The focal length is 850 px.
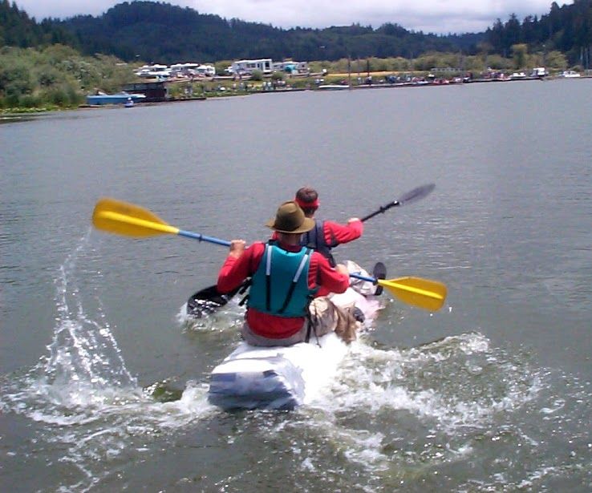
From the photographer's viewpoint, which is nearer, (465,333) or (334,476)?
(334,476)

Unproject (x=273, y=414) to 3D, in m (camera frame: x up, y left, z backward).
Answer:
(-1.39, 0.19, -6.97)

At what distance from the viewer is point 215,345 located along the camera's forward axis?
922cm

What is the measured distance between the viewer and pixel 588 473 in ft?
20.0

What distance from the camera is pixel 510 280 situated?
1141 cm

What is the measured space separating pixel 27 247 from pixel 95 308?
443 centimetres

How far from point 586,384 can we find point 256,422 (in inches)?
119

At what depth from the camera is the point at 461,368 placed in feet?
26.6

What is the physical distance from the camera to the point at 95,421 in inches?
281

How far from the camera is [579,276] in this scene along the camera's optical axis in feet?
37.3

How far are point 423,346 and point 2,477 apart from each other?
14.5 feet

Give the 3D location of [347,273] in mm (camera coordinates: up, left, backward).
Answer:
(-247, -468, -7676)

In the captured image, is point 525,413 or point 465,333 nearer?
point 525,413

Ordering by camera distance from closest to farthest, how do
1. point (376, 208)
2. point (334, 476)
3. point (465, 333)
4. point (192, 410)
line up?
point (334, 476) < point (192, 410) < point (465, 333) < point (376, 208)

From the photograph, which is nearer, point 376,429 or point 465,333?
point 376,429

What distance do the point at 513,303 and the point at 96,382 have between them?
5140 mm

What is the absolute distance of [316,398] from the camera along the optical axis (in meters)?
7.32

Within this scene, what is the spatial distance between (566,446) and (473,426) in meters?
0.72

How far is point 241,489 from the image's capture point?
6.06 meters

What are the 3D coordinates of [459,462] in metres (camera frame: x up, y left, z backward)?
(-1.60, -1.20, -6.25)

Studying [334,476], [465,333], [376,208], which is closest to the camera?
[334,476]

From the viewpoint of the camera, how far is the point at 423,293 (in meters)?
8.48

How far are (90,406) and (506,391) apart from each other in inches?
144
